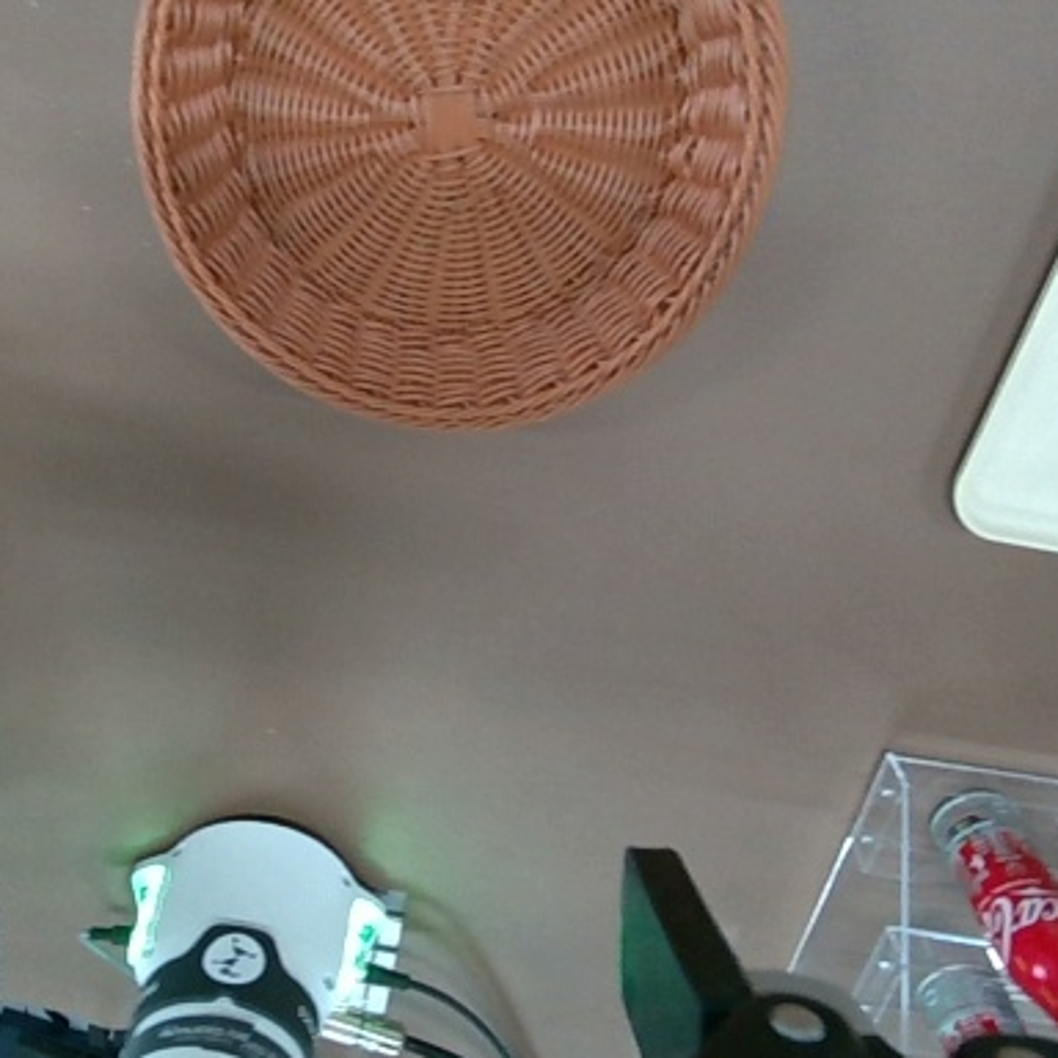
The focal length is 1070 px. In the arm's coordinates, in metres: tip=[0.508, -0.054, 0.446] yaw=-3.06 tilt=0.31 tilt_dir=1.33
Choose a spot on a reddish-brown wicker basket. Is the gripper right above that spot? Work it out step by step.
Reddish-brown wicker basket: pixel (464, 86)
Spot straight below the gripper: (451, 246)
Offset right in the image ≈ 0.005 m
Offset up in the image ≈ 0.077 m
Image right, in the arm's axes = (cos(yaw), sin(yaw)) = (cos(-3.06), sin(-3.06)) = (-0.997, -0.082)
Image up, in the arm's axes = (-sin(yaw), cos(yaw)) = (0.082, -0.997)
Move = offset right × image right + offset up × image up = 0.005 × (-0.997, -0.082) + 0.077 × (0.082, -0.997) = (0.001, -0.077) m
New position = tip + move = (0.508, -0.054) + (0.001, -0.077) = (0.509, -0.131) m
Length of the move = √(0.001² + (-0.077)²) = 0.077 m
Lined up (within 0.02 m)? 0.077 ≥ 0.02, so no
